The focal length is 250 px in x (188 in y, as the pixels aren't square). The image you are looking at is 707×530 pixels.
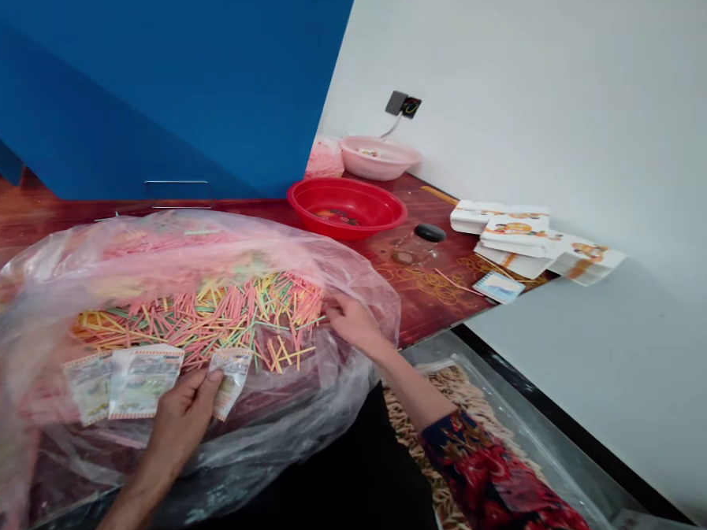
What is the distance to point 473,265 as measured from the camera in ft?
2.45

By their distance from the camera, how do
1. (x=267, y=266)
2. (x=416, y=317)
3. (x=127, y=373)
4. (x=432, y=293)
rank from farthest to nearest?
1. (x=432, y=293)
2. (x=416, y=317)
3. (x=267, y=266)
4. (x=127, y=373)

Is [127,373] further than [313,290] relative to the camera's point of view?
No

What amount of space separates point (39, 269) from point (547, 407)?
1.76 m

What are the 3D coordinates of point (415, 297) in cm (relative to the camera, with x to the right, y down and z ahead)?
(12.8, 9.6, 58.1)

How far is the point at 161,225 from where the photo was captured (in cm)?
40.4

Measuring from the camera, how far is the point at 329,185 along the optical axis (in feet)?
2.31

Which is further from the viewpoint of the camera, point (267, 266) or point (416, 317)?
point (416, 317)

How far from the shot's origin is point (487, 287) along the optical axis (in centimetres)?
66.9

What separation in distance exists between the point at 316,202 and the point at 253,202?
183mm

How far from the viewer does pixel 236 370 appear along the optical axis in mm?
282

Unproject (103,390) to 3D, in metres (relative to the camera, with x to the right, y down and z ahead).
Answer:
(-0.318, 0.217, 0.250)

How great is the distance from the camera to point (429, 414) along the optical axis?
30.2 cm

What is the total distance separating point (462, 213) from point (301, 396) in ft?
2.58

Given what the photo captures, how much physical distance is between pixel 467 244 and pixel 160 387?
0.86 m

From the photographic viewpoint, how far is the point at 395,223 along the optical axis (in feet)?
2.12

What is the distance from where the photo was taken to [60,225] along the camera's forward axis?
0.42m

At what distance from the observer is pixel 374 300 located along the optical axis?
0.48m

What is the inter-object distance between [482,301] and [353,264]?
1.210 feet

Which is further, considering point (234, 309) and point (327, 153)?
point (327, 153)

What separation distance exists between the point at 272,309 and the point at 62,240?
1.240 ft

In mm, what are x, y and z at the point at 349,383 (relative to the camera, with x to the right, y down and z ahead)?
(-7, 226, 357)

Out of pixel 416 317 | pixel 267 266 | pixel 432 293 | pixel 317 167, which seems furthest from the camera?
pixel 317 167
